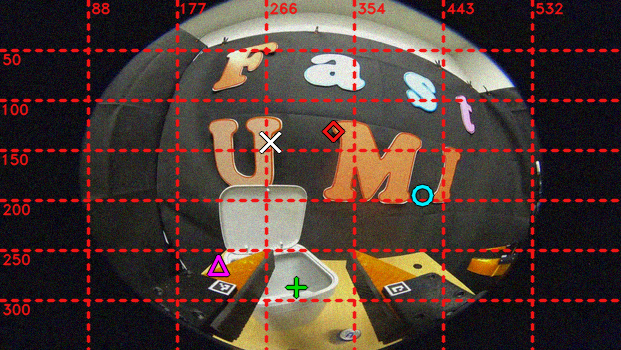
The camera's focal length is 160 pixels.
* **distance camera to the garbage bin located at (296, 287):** 41.1 cm
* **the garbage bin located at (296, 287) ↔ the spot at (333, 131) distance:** 62.6 cm
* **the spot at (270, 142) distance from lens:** 49.0 cm
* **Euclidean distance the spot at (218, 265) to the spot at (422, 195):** 99.8 cm
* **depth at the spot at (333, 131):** 50.4 cm
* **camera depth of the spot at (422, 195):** 55.2 cm
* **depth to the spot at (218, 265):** 52.6 cm
